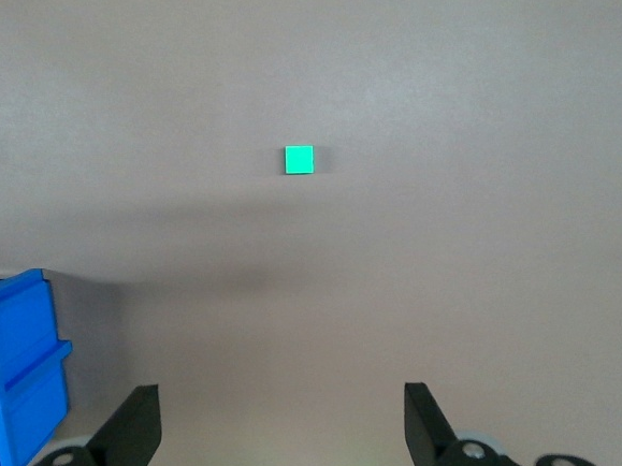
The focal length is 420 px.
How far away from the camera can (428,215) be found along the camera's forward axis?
1.894 ft

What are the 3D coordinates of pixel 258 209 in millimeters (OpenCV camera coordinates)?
(-73, -32, 581)

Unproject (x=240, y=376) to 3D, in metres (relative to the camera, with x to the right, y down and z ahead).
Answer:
(-0.110, 0.223, 0.639)

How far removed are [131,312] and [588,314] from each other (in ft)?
2.22

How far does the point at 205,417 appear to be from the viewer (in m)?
0.66

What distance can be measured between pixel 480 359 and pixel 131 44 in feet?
2.17

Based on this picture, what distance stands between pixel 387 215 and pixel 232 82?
273mm

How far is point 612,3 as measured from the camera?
20.23 inches

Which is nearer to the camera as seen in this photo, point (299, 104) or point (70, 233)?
point (299, 104)

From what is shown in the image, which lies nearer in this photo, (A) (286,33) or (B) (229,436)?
(A) (286,33)

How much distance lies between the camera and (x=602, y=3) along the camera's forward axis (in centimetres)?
51.4

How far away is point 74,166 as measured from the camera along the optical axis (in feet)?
1.88

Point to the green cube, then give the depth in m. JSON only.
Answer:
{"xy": [298, 159], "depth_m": 0.549}

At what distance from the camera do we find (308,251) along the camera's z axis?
1.945ft

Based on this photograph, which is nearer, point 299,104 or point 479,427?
point 299,104

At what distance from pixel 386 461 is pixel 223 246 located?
1.434ft

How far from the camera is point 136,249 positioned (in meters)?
0.60

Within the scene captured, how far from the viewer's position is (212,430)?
26.07 inches
